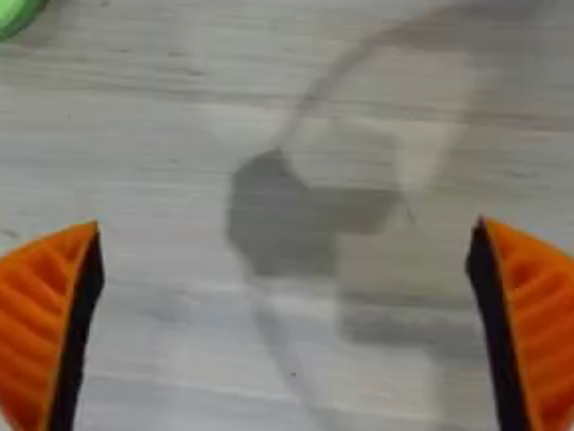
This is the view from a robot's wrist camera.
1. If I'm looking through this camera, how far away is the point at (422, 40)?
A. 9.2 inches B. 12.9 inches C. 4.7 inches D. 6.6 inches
B.
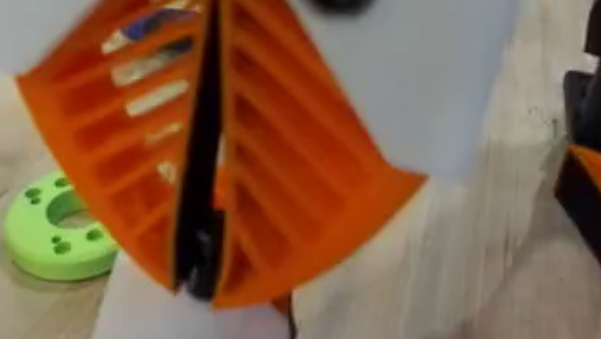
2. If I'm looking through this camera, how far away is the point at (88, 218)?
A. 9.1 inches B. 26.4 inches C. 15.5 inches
C.
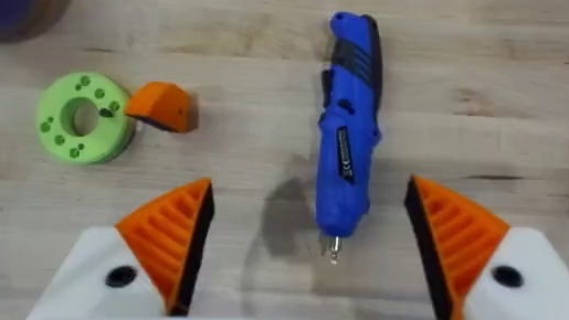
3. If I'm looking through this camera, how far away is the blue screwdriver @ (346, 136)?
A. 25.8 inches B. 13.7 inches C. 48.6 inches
B.
